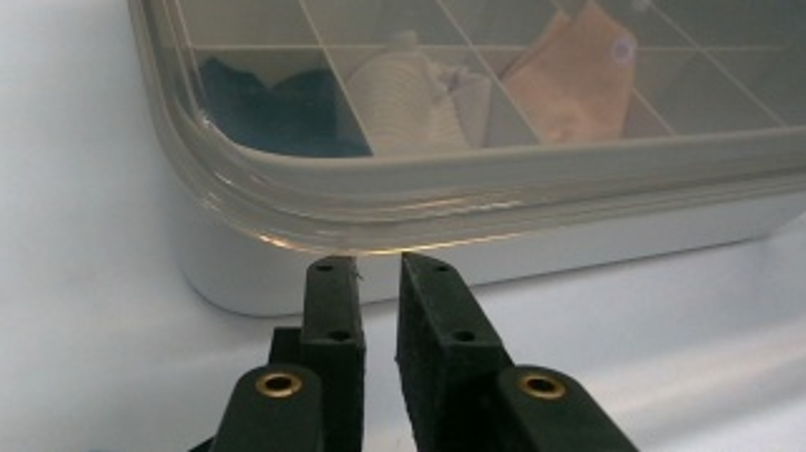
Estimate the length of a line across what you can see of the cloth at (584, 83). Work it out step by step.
Real size ~ 4.7 cm
Edges: (538, 40), (624, 121)
Size in the image = sqrt((624 - 538)**2 + (121 - 40)**2) = 118 px
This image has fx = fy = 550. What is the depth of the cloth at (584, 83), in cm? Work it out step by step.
Depth = focal length * real size / size in the image = 550 * 4.7 / 118 = 21.9 cm
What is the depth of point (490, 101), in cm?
20.6
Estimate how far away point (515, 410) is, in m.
0.07
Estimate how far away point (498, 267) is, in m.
0.20
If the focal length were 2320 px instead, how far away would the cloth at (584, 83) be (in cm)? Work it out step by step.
Depth = focal length * real size / size in the image = 2320 * 4.7 / 118 = 92.4 cm
